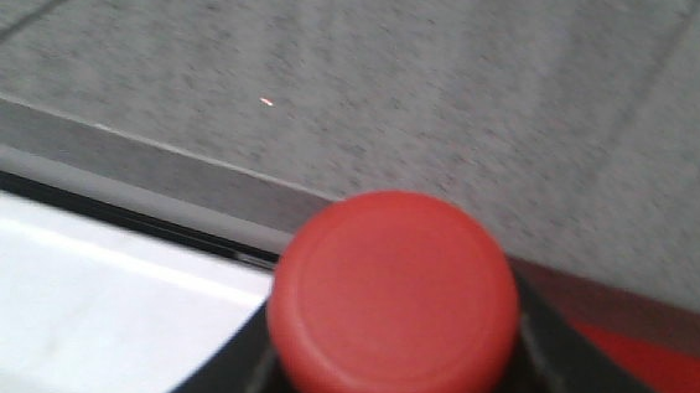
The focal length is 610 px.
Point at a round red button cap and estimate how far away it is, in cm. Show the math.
Pixel: (392, 308)
Edge pixels: (292, 241), (496, 382)
Size in the image = √((496 − 292)² + (382 − 241)²) = 248 px
Real size ≈ 3.4 cm
Depth = focal length × real size / size in the image = 610 × 3.4 / 248 = 8.4 cm
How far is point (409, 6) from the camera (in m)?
0.50
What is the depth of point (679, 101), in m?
0.47
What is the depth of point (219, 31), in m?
0.42
